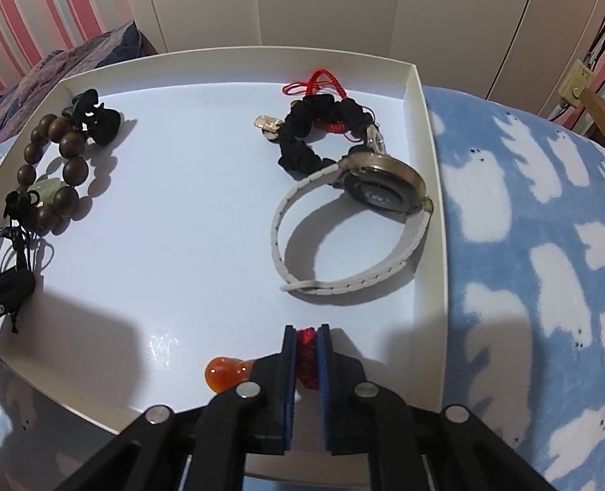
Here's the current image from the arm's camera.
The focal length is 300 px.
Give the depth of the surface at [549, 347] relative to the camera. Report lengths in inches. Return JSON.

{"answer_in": 4.9}

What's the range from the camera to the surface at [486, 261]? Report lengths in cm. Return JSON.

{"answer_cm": 14.9}

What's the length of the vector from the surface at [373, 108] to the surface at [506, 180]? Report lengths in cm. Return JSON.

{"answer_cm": 11.0}

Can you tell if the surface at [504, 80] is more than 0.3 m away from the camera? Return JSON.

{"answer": true}

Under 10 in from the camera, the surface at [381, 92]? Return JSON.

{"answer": true}

